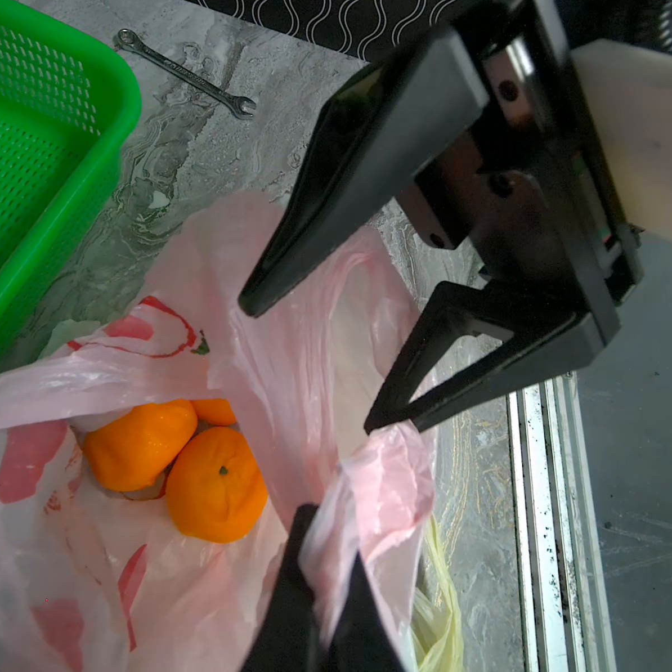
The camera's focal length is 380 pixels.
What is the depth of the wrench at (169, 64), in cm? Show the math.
Actual size ≈ 18.3 cm
Opposite edges: (116, 34), (252, 113)
Apparent size = √((252 - 116)² + (113 - 34)²) = 157 px
Distance from the camera = focal length · actual size / apparent size = 380 · 18.3 / 157 = 44.3 cm
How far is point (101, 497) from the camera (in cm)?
27.7
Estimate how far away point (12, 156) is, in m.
0.37
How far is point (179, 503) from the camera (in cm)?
26.6
